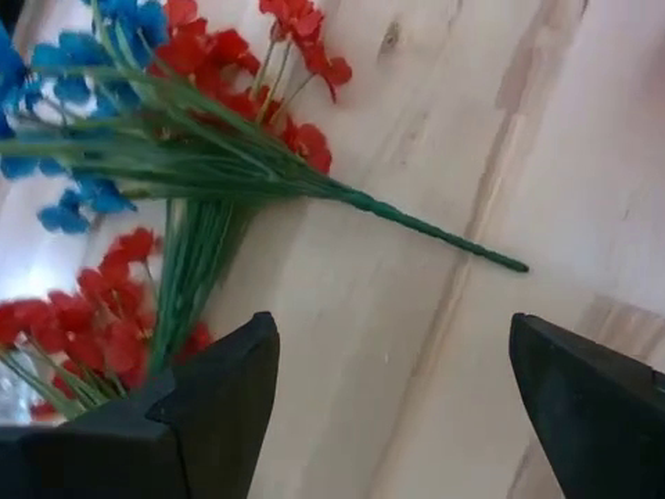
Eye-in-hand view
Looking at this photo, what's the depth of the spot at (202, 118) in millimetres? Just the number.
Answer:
213
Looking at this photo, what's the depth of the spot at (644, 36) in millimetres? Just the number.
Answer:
185
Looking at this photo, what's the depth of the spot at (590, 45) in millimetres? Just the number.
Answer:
193
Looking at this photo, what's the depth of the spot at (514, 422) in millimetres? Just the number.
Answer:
187
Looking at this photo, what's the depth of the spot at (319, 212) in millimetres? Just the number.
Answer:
230
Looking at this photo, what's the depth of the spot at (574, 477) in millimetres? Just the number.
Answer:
79
